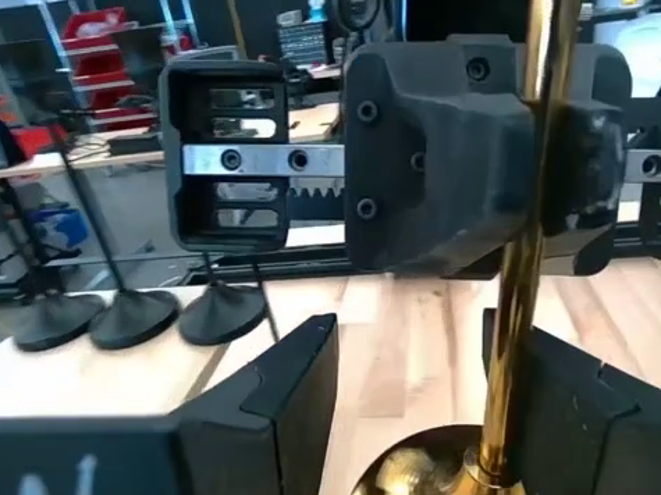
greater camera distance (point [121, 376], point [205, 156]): Point [121, 376].
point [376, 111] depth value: 10.2cm.
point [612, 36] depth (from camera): 293.7cm.
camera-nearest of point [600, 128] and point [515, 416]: Point [600, 128].
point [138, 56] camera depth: 26.4cm.
